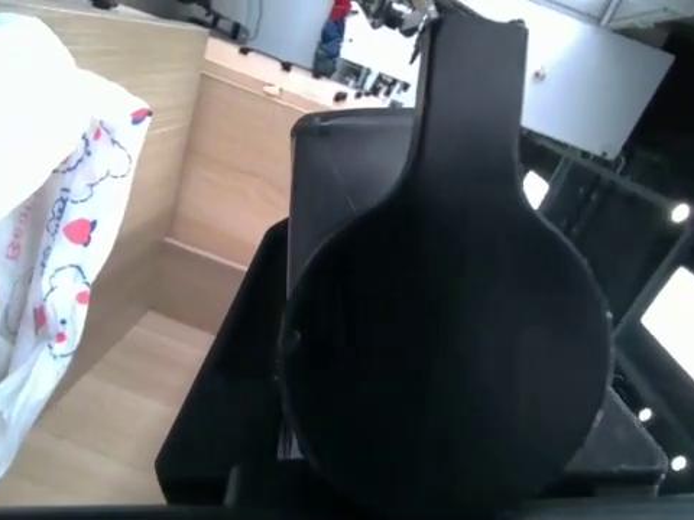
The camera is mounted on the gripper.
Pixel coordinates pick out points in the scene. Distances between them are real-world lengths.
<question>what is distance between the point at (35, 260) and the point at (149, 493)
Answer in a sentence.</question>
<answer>It's about 30.7 centimeters.</answer>
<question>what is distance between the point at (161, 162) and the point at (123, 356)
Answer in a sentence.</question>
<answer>It's about 29.7 centimeters.</answer>
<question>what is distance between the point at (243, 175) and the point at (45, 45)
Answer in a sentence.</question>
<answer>It's about 43.2 centimeters.</answer>
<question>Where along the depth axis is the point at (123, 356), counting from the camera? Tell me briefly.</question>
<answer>70.1 centimeters from the camera.</answer>
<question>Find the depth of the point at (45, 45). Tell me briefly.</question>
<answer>Around 30.2 centimeters.</answer>
